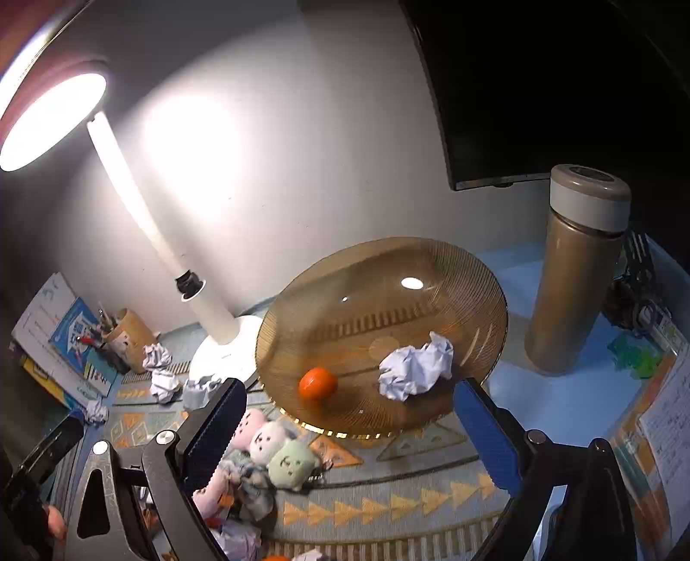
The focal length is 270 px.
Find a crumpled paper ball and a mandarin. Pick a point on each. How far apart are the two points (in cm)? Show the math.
Crumpled paper ball: at (416, 367), depth ~ 22.9 cm
Mandarin: at (318, 383), depth ~ 25.6 cm
Gap in the image plane ~ 9.4 cm
Depth gap = 25.6 - 22.9 = 2.7 cm
Total distance = sqrt(gap in the image plane**2 + depth gap**2) = sqrt(9.4**2 + 2.7**2) = 9.8 cm
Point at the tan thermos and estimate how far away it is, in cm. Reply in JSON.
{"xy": [574, 276], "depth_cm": 14.6}
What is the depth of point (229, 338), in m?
0.389
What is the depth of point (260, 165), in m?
0.299
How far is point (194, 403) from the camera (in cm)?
27.7
